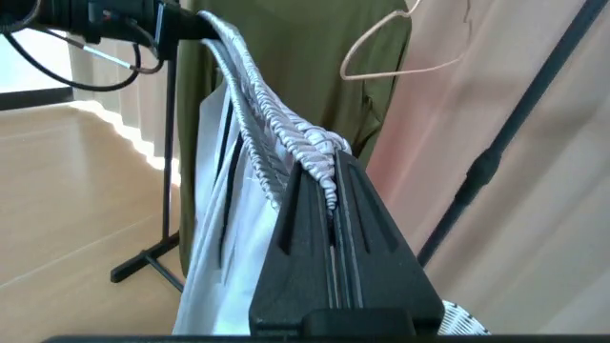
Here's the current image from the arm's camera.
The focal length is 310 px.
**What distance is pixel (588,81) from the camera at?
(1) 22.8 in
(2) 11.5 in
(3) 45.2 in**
1

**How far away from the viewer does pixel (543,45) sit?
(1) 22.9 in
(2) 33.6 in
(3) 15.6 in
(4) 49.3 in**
1

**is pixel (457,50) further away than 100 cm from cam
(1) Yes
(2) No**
2

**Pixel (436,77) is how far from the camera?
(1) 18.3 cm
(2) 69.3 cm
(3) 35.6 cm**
2

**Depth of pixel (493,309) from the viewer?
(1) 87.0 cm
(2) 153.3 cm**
1

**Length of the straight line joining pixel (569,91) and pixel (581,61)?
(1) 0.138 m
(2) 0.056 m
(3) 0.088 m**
2

